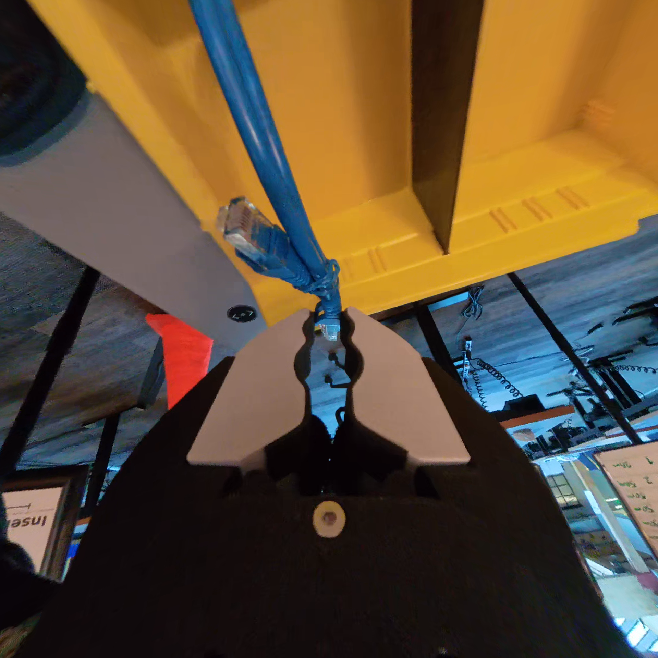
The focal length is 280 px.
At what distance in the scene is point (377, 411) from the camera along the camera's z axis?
0.249ft

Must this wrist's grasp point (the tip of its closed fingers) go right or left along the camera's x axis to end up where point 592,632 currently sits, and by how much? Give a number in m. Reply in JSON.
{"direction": "right", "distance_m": 0.039}

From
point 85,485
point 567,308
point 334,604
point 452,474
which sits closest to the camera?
point 334,604

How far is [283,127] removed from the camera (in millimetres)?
179

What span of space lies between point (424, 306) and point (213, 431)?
65.19 inches

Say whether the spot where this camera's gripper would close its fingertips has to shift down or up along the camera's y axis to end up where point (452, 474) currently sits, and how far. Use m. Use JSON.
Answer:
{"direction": "down", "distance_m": 0.041}

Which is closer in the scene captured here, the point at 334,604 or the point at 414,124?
the point at 334,604

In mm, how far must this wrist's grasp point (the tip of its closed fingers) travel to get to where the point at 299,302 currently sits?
73

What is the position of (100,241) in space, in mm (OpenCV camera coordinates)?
(-186, -72, 225)

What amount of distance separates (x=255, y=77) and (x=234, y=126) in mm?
127

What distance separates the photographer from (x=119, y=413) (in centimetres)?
213.4

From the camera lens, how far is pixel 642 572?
12.695ft

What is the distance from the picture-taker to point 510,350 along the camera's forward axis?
8.062ft

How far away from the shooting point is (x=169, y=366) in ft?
4.131

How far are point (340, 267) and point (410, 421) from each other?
0.158m

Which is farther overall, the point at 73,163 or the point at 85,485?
the point at 85,485

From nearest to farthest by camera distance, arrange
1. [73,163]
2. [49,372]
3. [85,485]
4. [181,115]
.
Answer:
[181,115], [73,163], [85,485], [49,372]

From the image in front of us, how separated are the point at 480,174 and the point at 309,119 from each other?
5.41 inches

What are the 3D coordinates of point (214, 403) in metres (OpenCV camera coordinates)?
(-0.032, 0.021, 0.077)

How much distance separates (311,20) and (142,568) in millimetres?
222

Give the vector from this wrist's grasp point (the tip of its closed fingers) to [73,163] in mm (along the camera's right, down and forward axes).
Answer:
(-164, -98, 33)

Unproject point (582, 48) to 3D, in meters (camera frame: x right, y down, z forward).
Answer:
(0.157, -0.174, 0.171)

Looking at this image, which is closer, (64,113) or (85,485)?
(64,113)

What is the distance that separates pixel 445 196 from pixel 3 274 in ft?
5.012

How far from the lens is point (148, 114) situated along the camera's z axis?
0.127 m

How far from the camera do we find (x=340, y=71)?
0.528 ft

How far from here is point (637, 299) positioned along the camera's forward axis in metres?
2.046
